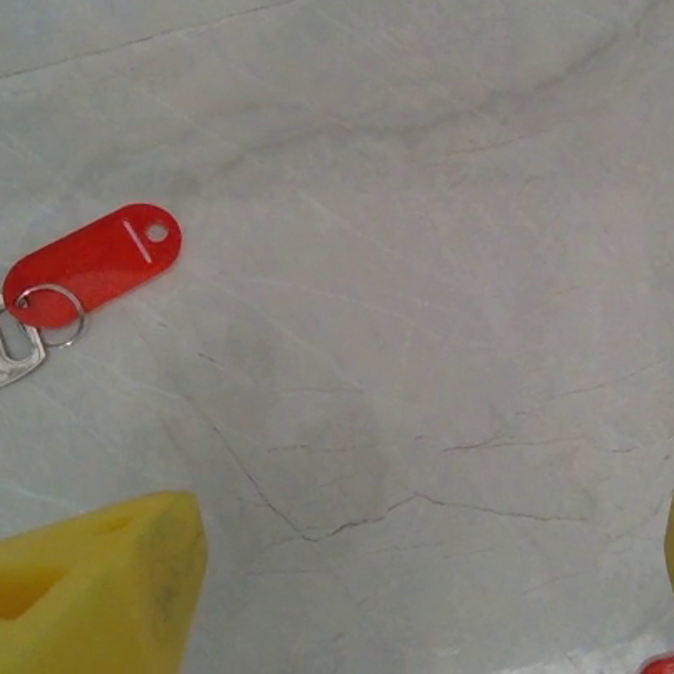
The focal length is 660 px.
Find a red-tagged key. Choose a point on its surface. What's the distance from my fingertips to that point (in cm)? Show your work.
Where the fingertips would meet: pixel (434, 523), depth ≈ 9.3 cm
Red-tagged key: pixel (109, 256), depth ≈ 18.4 cm
Forward = object depth - fingertip depth = 18.4 - 9.3 = 9.1 cm
Right of the fingertips ≈ -9.1 cm
Down from the fingertips ≈ -4.0 cm
Straight-line distance = √(forward² + right² + down²) = √(9.1² + (-9.1)² + (-4.0)²) = 13.5 cm
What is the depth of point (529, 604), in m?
0.208
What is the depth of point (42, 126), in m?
0.188
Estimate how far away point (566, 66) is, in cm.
24.3
